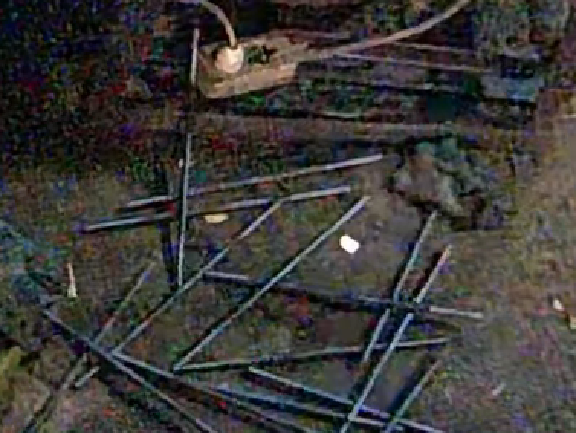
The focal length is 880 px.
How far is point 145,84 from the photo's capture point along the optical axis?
3.212 feet

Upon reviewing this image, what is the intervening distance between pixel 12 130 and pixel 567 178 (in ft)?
2.11

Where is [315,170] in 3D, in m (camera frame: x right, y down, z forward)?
(0.027, -0.052, 1.023)

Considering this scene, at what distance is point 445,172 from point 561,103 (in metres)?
0.17

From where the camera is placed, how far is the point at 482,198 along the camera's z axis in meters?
1.06

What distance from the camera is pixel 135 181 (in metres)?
0.97

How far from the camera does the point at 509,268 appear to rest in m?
1.04

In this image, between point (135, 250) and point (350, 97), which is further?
point (350, 97)

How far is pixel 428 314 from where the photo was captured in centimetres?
98.5

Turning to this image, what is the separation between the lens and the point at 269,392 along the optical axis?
3.068 feet

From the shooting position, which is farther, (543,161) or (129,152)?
(543,161)

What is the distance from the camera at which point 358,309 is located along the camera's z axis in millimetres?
976

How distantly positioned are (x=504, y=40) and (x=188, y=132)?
0.39 metres

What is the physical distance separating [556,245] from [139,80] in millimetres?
511

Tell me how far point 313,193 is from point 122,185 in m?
0.22

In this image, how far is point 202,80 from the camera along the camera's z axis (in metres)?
1.01

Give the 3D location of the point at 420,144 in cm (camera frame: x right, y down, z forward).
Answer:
(14.6, -8.2, 105.3)

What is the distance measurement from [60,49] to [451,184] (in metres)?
0.47

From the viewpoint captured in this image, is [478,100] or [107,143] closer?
[107,143]

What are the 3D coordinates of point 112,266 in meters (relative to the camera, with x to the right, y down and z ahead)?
(-0.192, 0.055, 0.940)

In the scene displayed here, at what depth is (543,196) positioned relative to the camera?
1.09 metres
